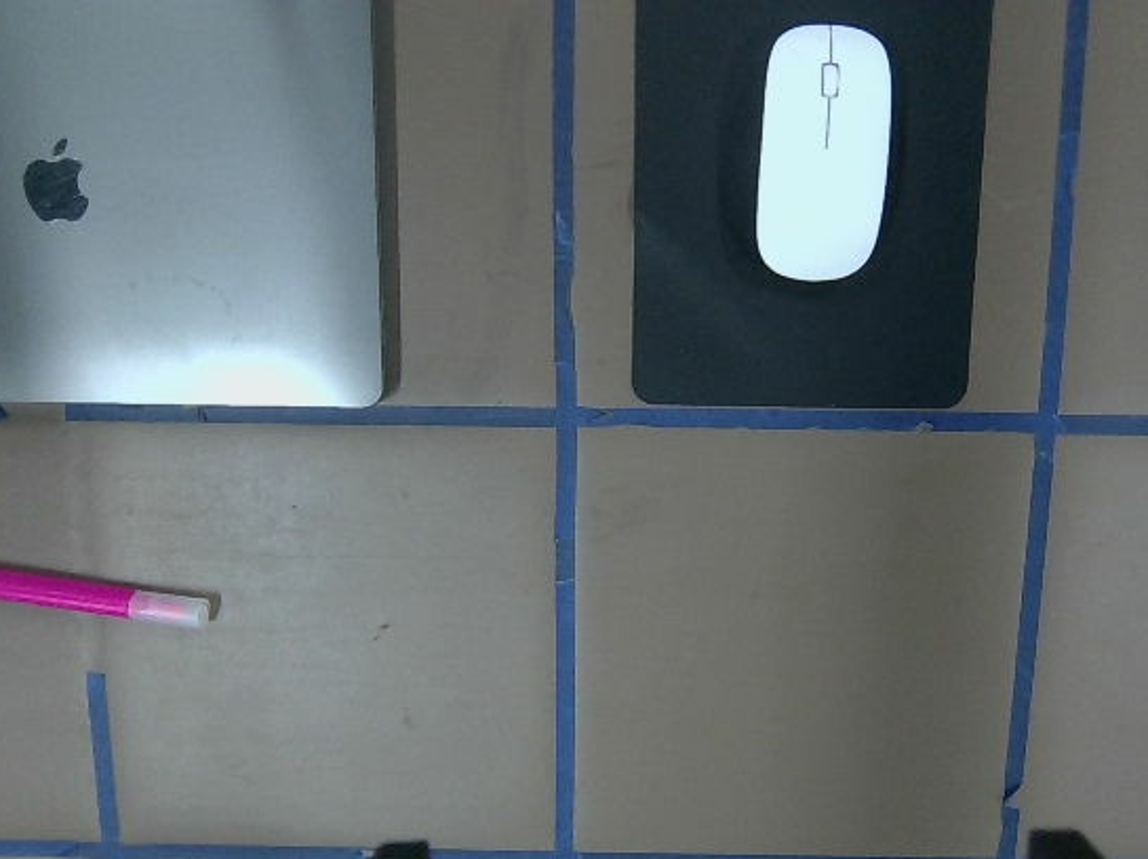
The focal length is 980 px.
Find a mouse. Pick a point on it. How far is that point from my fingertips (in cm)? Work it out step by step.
Where the fingertips would meet: pixel (723, 857), depth ~ 16.0 cm
Mouse: pixel (826, 85), depth ~ 44.1 cm
Forward = object depth - fingertip depth = 44.1 - 16.0 = 28.1 cm
Right of the fingertips ~ 6.7 cm
Down from the fingertips ~ -24.7 cm
Distance = sqrt(forward**2 + right**2 + down**2) = sqrt(28.1**2 + 6.7**2 + (-24.7)**2) = 38.0 cm
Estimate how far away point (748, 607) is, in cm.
50.4
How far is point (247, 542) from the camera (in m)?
0.500
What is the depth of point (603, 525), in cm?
49.7
